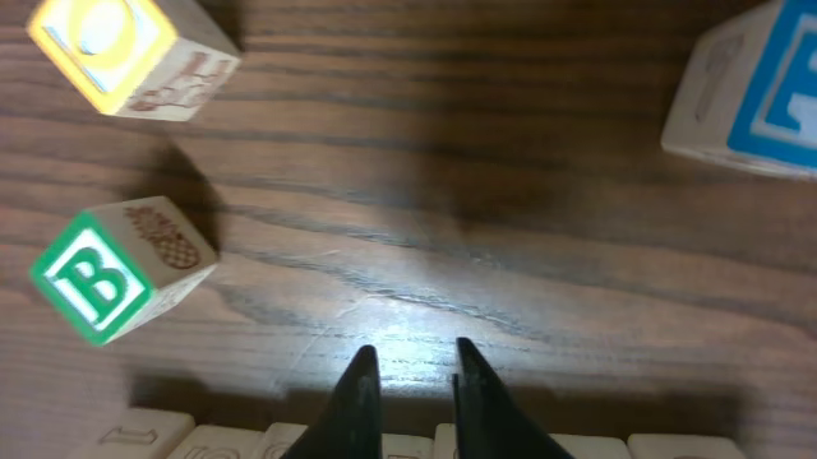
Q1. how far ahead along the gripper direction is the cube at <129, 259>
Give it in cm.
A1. 2.5 cm from the fingertips.

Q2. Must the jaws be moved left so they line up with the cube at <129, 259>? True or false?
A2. True.

